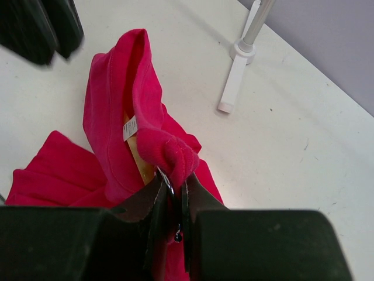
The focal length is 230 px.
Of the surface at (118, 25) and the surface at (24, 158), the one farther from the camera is the surface at (118, 25).
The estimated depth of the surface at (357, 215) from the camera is 46.8 centimetres.
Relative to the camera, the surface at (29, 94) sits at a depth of 40.4 centimetres.
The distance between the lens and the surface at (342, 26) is 51.8 centimetres.
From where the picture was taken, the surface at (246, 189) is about 43.3 centimetres away.
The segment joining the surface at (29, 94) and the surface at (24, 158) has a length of 12.0 centimetres.
